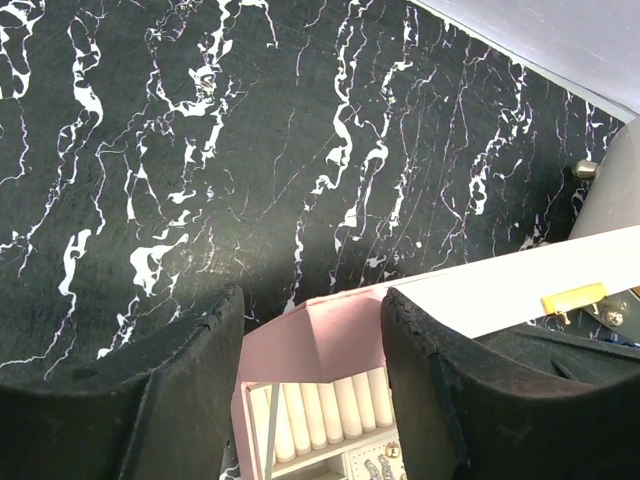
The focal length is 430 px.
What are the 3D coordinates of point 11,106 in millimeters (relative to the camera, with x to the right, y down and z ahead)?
(-232, -100, 321)

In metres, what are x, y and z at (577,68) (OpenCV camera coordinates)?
(0.322, -0.214, 0.538)

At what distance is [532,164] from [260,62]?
336 millimetres

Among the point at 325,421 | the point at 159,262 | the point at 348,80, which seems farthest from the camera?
the point at 348,80

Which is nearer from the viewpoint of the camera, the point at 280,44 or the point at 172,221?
the point at 172,221

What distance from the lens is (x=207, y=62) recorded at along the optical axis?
14.95 inches

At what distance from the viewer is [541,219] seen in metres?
0.511

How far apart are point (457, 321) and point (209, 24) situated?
0.349m

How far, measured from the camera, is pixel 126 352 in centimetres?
8.8

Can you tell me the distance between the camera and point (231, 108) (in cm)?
38.4

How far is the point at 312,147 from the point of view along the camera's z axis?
0.410 m

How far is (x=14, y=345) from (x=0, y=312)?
26 mm

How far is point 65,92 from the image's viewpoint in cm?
33.6

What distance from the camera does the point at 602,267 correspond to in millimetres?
196

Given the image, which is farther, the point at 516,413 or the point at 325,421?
the point at 325,421

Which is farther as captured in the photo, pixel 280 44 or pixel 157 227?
pixel 280 44

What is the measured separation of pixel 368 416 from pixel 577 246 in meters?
0.205

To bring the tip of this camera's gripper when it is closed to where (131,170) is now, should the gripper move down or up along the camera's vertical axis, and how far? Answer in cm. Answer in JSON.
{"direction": "up", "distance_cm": 7.5}

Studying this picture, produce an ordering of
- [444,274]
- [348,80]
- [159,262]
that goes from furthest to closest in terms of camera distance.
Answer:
[348,80] → [159,262] → [444,274]

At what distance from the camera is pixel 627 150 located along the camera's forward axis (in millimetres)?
439

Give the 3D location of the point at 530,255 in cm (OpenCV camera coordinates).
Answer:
(8.8, 0.7, 18.1)

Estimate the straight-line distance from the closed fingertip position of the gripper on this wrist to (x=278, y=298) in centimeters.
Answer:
24.0

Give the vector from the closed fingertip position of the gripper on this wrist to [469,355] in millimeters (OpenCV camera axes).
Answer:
(33, 4, -64)

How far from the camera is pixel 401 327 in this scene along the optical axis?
10.9cm

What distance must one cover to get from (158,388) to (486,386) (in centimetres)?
5.1

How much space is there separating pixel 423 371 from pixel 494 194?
44.4 centimetres

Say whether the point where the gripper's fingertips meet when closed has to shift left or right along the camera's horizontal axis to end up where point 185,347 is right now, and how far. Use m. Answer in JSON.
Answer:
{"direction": "left", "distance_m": 0.024}
